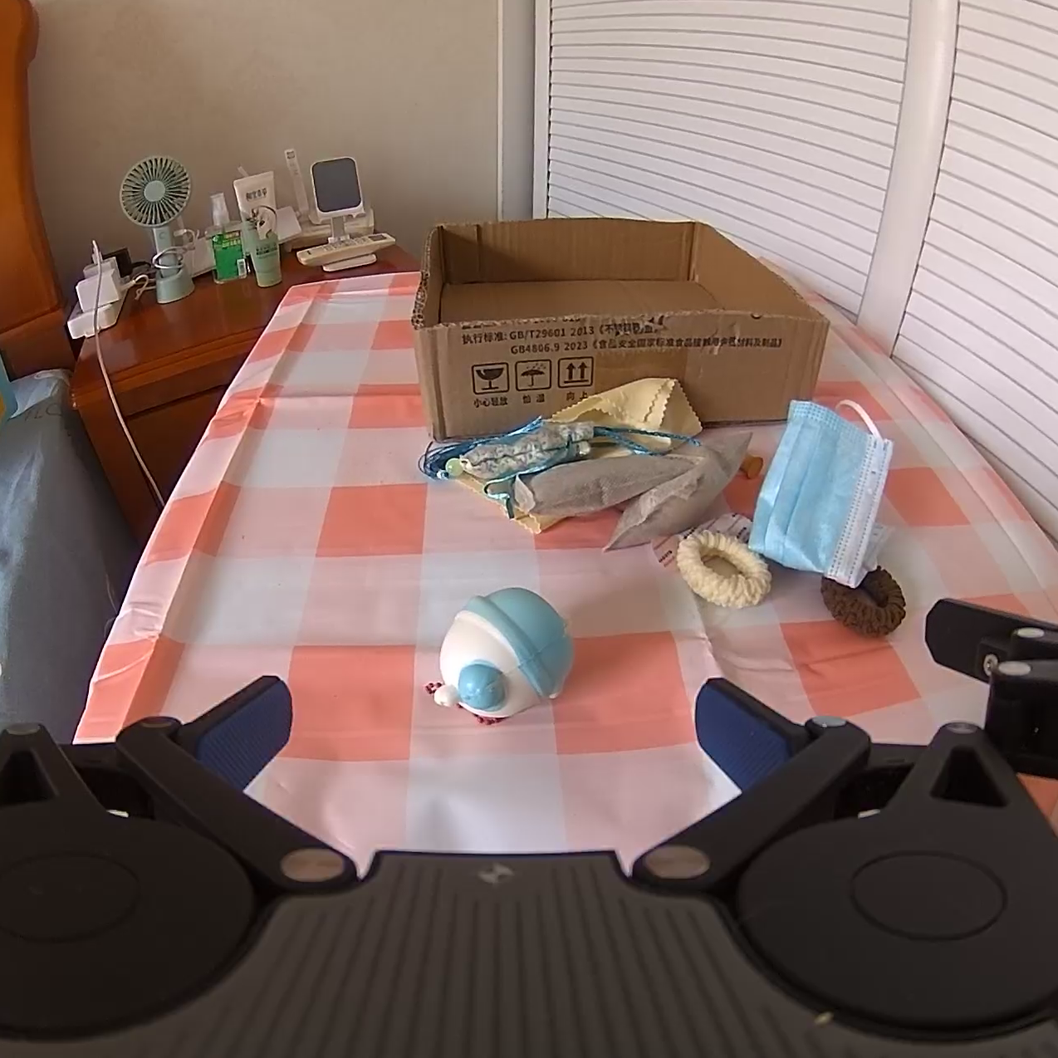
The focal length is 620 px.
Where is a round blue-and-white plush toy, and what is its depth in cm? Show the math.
Location: (508, 651)
Endpoints: (486, 718), (528, 589)
Apparent size = sqrt((528 - 486)^2 + (718 - 589)^2) = 136 px
Real size: about 4.9 cm
Distance = focal length * real size / apparent size = 620 * 4.9 / 136 = 22.3 cm
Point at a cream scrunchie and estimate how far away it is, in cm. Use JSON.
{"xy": [743, 587], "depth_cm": 26.5}
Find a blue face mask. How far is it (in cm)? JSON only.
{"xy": [822, 490], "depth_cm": 27.2}
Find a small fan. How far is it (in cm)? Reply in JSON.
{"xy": [158, 186], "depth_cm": 64.7}
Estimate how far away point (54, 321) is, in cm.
64.1
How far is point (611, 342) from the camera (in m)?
0.331
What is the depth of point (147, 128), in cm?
70.6
